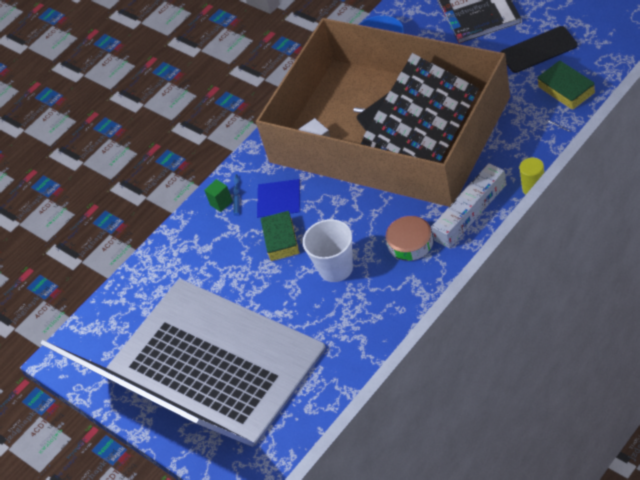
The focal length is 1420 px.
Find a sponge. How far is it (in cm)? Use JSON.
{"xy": [566, 84], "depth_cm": 277.7}
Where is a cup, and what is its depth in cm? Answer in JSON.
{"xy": [330, 249], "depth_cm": 264.3}
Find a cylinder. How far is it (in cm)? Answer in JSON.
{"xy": [530, 173], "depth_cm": 260.8}
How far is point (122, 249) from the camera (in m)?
3.861
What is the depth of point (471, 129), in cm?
266.7
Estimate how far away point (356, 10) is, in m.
4.281
